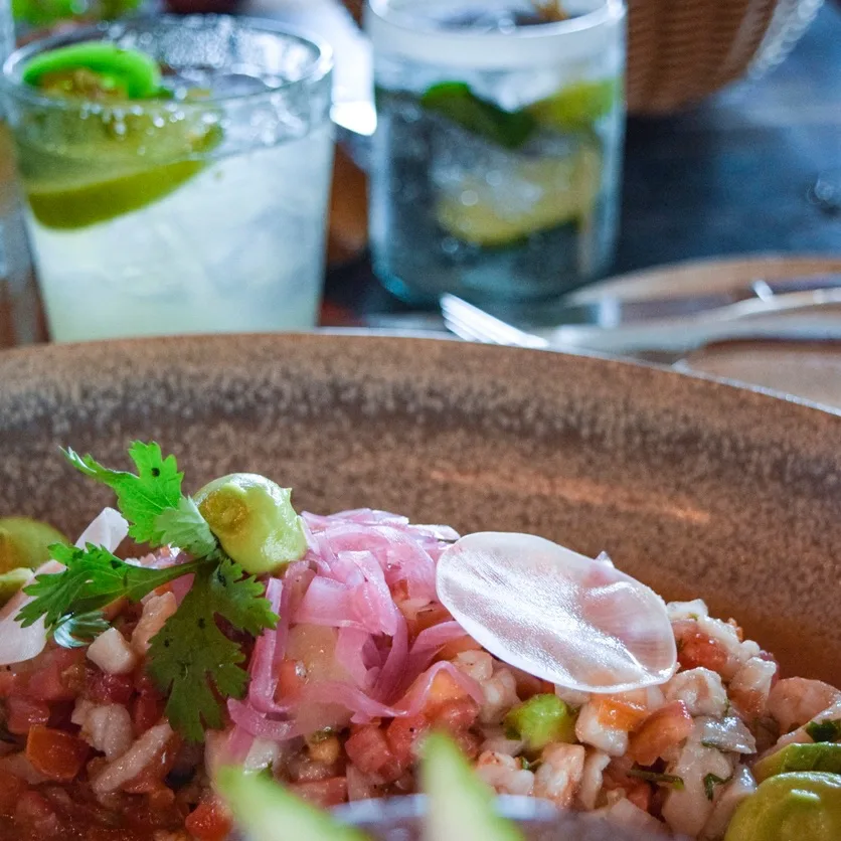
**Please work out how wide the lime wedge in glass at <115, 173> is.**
approx. 2.2 centimetres

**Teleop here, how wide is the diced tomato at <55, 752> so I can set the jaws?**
approx. 1.0 centimetres

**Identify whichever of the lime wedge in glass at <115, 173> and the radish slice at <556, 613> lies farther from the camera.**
the lime wedge in glass

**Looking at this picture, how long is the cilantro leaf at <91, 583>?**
approx. 3.1 centimetres

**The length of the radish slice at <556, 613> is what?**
approx. 4.3 centimetres

